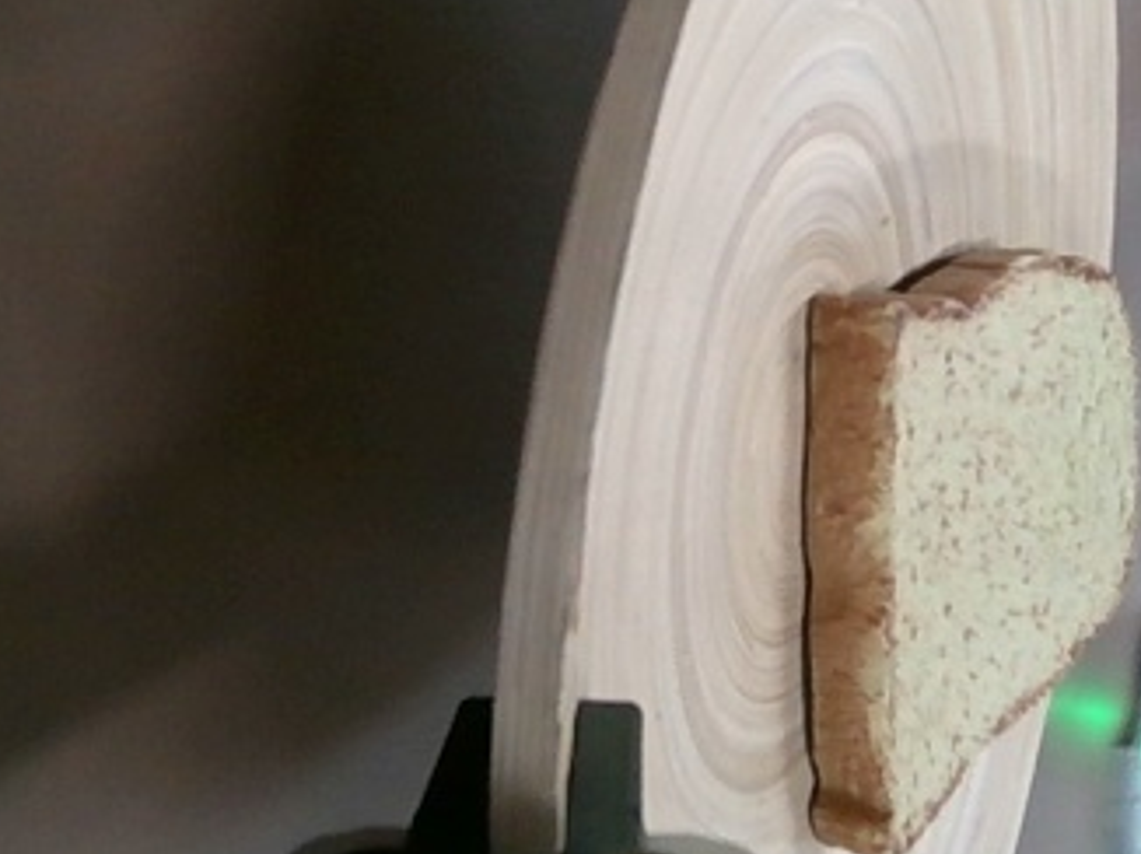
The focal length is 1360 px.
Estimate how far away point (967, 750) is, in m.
0.287
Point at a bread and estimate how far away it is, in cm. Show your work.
Pixel: (988, 516)
Edges: (969, 250), (969, 771)
Apparent size = 771 - 250 = 521 px
Actual size ≈ 11.2 cm
Distance from the camera = focal length · actual size / apparent size = 1360 · 11.2 / 521 = 29.2 cm
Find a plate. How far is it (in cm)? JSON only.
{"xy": [845, 162], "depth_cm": 25.5}
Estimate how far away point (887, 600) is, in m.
0.257
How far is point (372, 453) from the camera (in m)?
0.247
